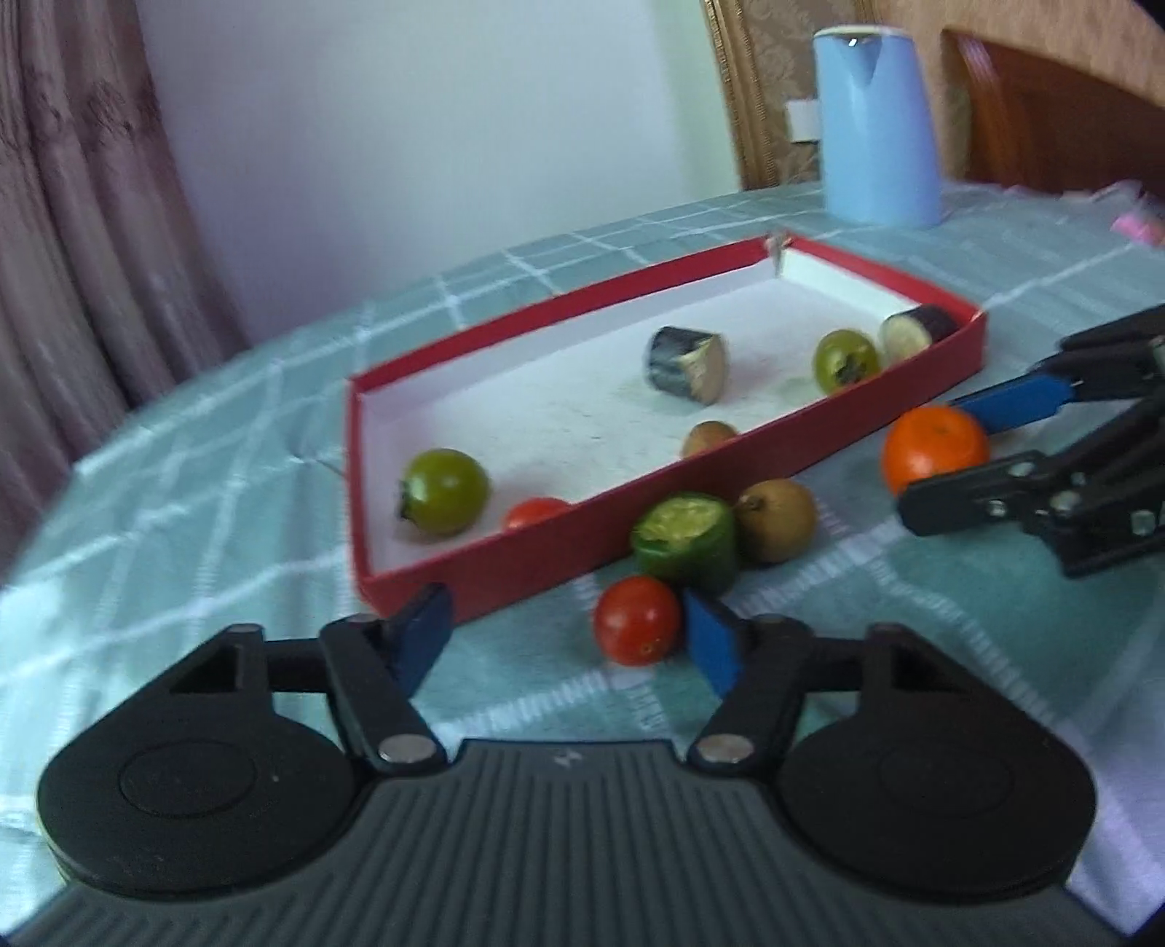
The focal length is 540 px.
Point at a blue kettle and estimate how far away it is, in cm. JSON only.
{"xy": [878, 123], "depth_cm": 41.8}
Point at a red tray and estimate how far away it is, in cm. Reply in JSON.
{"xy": [619, 510], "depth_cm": 17.4}
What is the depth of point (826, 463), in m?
0.20
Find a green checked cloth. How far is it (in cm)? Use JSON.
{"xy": [182, 510], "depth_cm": 29.8}
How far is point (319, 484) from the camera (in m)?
0.28
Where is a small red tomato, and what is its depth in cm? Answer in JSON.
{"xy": [535, 511], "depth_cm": 18.5}
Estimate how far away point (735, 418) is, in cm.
24.3
